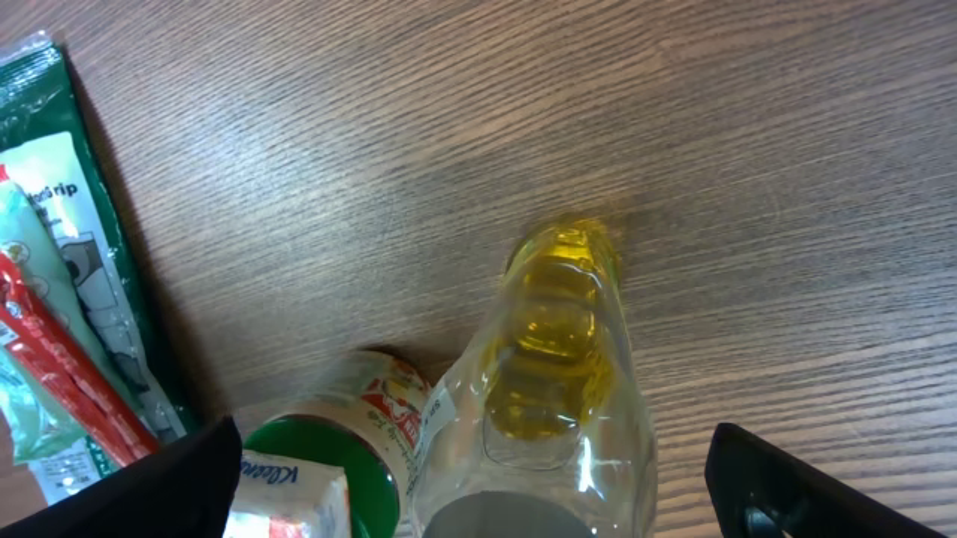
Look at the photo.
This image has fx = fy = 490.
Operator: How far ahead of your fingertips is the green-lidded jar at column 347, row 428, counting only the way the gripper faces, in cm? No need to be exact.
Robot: 6 cm
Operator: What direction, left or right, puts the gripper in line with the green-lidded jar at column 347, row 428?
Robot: left
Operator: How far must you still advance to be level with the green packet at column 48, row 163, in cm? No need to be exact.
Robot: 16 cm
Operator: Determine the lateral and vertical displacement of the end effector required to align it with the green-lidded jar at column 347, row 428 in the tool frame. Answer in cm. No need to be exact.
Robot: left 5 cm, then down 5 cm
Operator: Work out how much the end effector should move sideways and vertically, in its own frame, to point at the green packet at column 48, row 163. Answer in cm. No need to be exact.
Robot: left 21 cm, then up 2 cm
